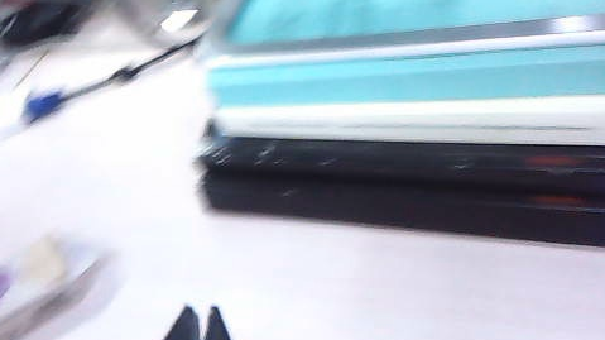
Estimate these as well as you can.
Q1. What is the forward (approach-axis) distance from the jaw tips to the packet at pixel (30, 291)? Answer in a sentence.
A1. Along where the gripper points, the separation between its tips and the packet at pixel (30, 291) is 7.8 inches.

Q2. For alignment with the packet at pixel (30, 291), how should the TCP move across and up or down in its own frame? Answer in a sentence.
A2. It's 5.9 inches to the left and 9.3 inches down in the gripper's frame.

